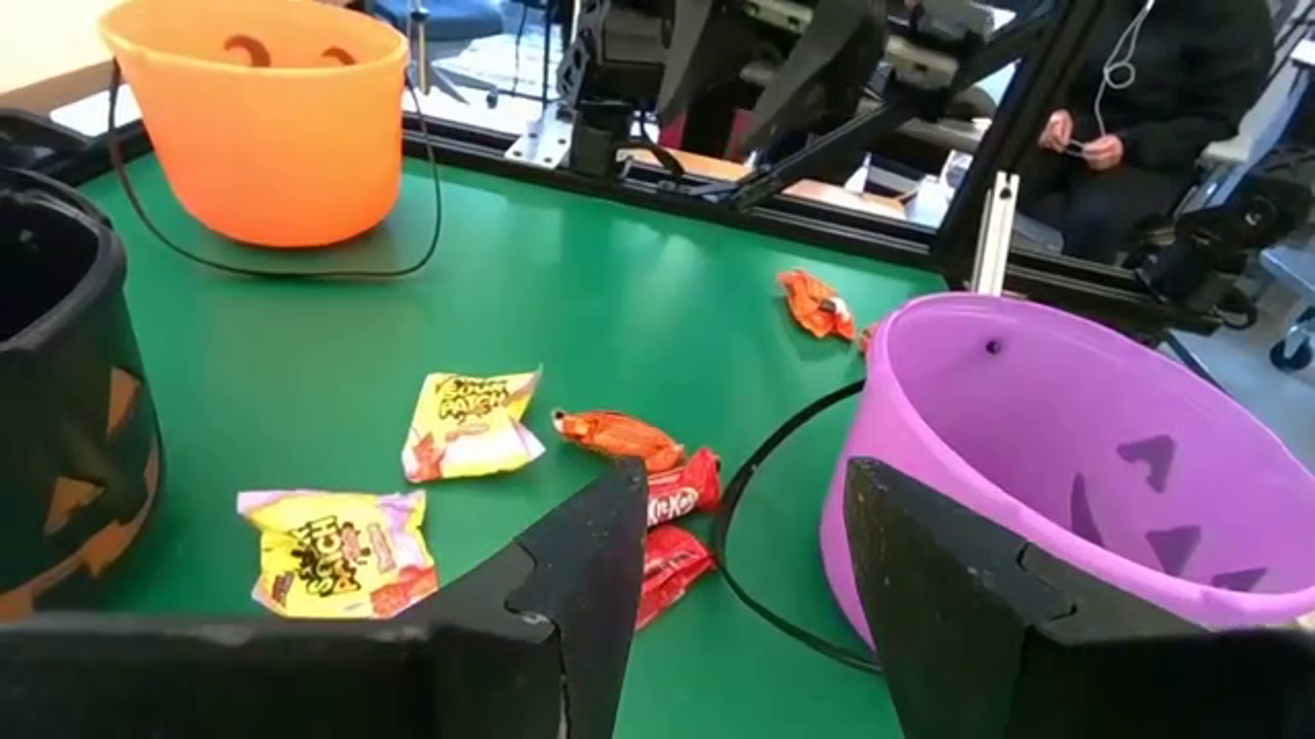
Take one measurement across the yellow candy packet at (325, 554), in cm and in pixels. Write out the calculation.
Actual size: about 6.9 cm
Endpoints: (261, 554), (428, 554)
Size in the image = 428 - 261 = 167 px
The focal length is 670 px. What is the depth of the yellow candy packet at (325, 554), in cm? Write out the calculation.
Depth = focal length * actual size / size in the image = 670 * 6.9 / 167 = 27.7 cm
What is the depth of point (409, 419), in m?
0.38
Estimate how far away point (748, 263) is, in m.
0.59
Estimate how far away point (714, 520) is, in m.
0.36
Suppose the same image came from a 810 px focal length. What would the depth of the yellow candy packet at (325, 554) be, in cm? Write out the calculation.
Depth = focal length * actual size / size in the image = 810 * 6.9 / 167 = 33.5 cm
